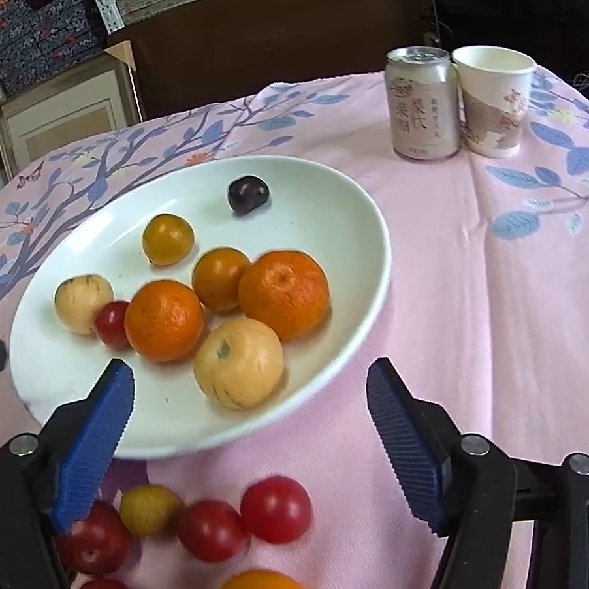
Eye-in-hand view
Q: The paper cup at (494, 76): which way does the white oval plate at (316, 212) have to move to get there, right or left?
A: right
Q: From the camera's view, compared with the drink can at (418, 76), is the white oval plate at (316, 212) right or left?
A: left
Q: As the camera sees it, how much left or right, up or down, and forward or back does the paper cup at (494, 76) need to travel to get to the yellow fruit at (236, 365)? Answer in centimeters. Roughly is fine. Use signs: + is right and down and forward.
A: [-19, 19, -6]
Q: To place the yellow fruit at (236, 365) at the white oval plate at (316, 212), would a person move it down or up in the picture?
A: up
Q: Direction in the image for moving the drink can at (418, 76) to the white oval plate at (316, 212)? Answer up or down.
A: down
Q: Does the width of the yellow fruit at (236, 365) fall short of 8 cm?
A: Yep
